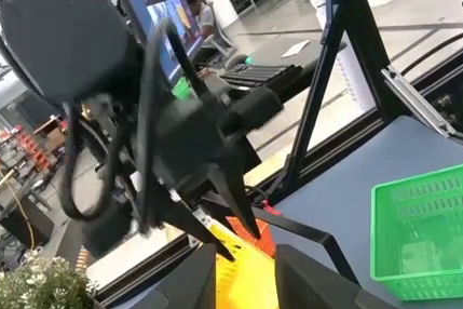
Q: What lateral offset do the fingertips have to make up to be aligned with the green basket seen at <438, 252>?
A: 0.241 meters right
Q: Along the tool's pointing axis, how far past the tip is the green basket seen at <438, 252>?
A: 0.251 meters
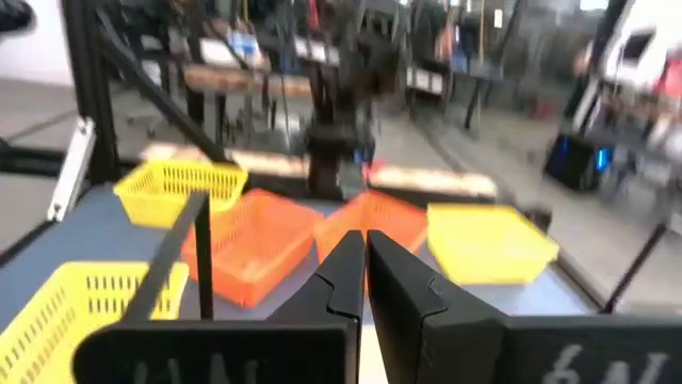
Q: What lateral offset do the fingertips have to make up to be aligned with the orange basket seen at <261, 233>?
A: 0.123 meters left
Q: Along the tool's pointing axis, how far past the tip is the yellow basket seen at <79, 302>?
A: 0.172 meters
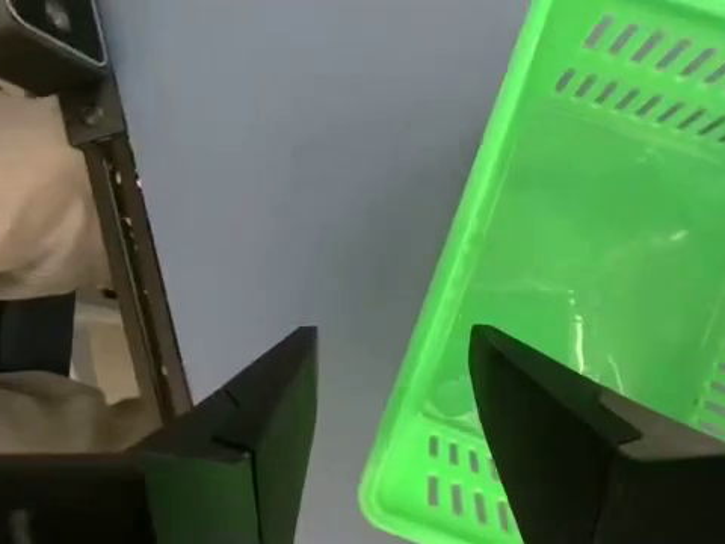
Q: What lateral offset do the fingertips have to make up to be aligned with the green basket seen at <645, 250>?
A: 0.089 meters right
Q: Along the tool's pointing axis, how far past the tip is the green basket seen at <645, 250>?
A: 0.068 meters
